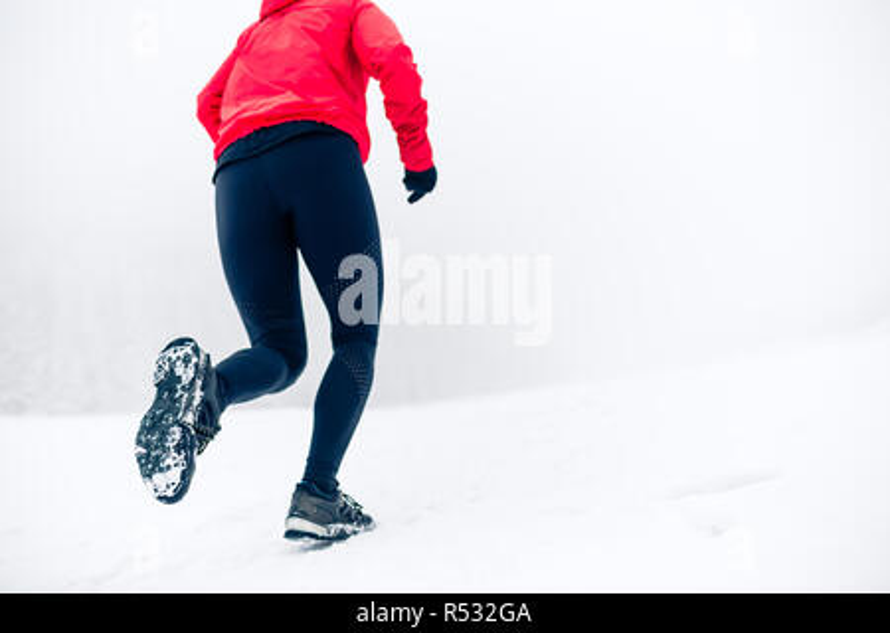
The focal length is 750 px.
true width of the navy running tights: 0.3 m
the navy running tights distance from lens: 1.7 m
